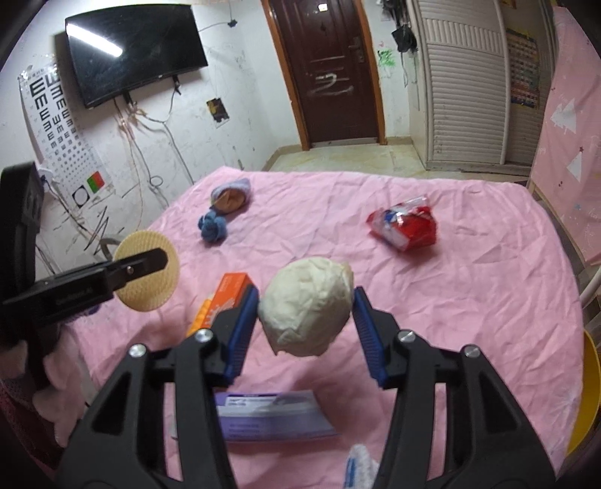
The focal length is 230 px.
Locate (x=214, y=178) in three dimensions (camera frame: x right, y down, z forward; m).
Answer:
(-0.166, -0.110, 0.399)

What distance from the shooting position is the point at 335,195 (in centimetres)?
27.3

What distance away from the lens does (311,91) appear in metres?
1.977

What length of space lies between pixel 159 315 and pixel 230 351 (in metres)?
0.177

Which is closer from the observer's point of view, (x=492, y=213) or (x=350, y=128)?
(x=492, y=213)

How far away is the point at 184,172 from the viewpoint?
119.0 cm

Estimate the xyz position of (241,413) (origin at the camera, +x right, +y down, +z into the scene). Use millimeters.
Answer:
(-37, 104, 104)

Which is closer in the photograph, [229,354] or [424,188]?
[229,354]

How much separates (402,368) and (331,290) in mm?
44

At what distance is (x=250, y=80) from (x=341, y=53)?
91.3cm

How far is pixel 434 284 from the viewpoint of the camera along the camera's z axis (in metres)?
0.161

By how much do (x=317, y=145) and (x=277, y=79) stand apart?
33.18 inches

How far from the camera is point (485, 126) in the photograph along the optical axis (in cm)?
121.6

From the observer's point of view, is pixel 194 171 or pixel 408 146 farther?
pixel 408 146

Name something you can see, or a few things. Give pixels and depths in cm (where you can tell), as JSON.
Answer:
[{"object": "crumpled red wrapper", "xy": [405, 225], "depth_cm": 18.1}, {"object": "orange box", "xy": [222, 299], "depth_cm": 16.9}, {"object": "eye chart", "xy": [56, 124]}, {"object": "dark brown door", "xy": [331, 72], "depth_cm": 180.2}, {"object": "wall-mounted television", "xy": [135, 53]}, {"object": "purple-and-white packet", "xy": [271, 416], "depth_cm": 10.0}]

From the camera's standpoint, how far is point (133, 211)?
86.6cm

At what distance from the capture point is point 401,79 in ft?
5.392

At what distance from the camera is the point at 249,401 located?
0.364 ft
